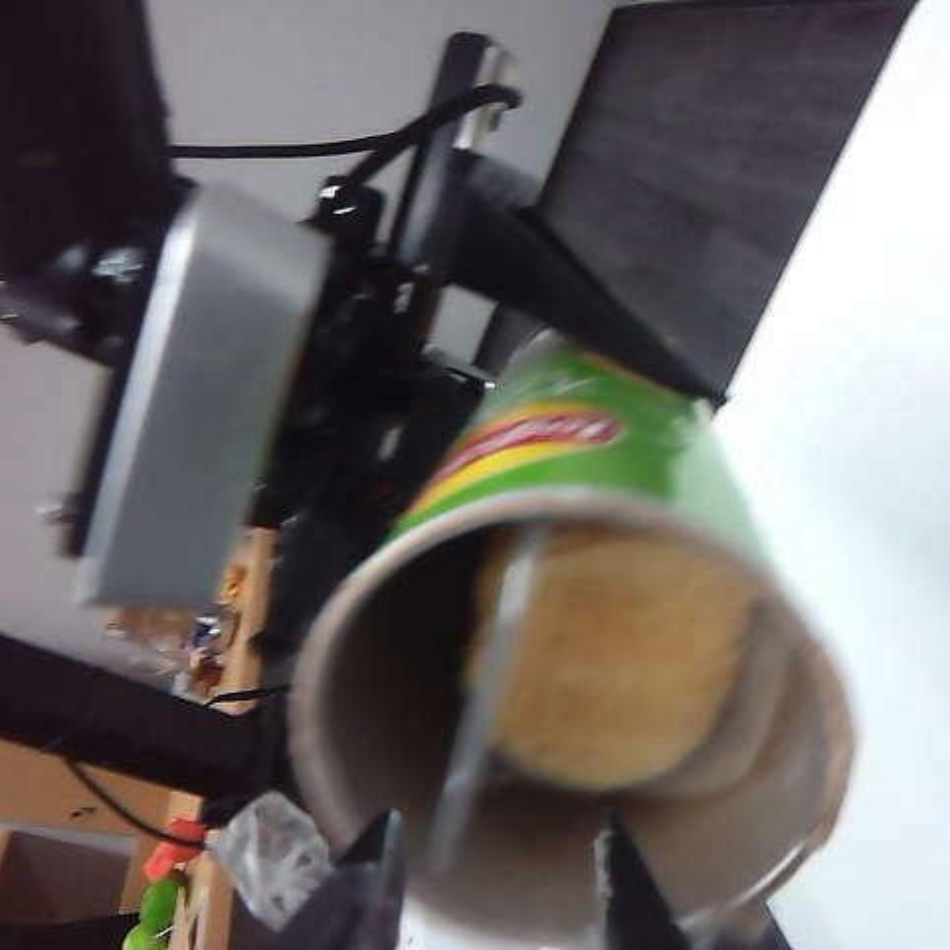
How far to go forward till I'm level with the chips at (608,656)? About 0.034 m along the axis.
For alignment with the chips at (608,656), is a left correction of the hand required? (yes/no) no
